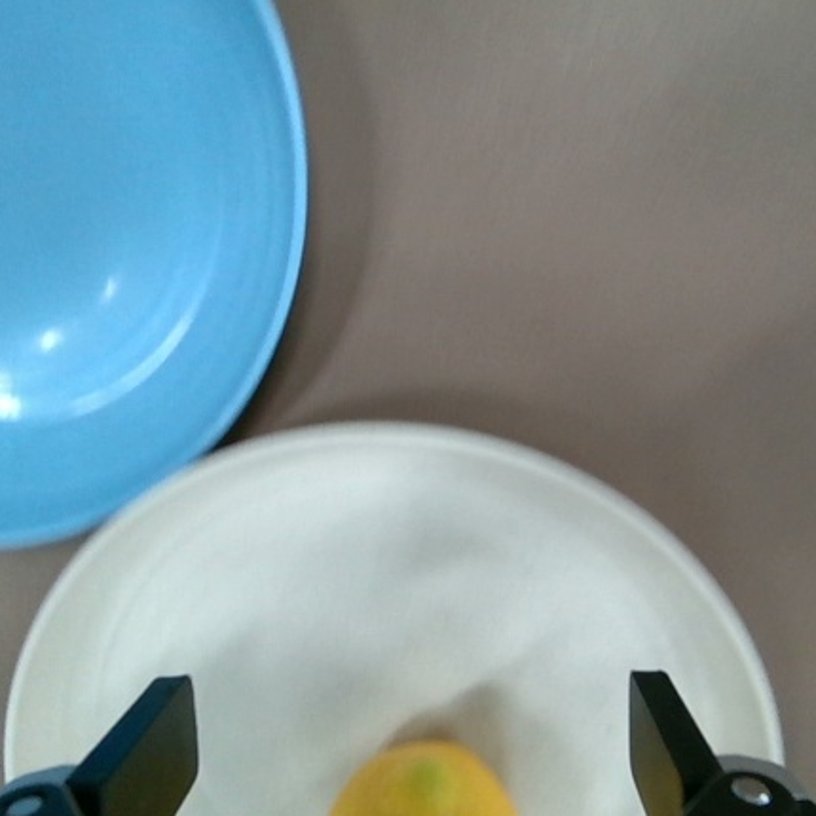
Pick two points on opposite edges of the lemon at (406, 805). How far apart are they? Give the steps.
Real size ≈ 5.3 cm
Endpoints: (334, 805), (513, 805)
Size in pixels = 513 - 334 = 179 px
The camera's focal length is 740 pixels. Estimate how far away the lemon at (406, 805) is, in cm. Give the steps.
Depth = focal length · real size / size in pixels = 740 · 5.3 / 179 = 21.9 cm
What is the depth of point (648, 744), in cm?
13.4
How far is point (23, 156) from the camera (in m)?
0.21
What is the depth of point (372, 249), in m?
0.21
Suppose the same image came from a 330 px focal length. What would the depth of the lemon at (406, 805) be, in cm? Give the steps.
Depth = focal length · real size / size in pixels = 330 · 5.3 / 179 = 9.8 cm
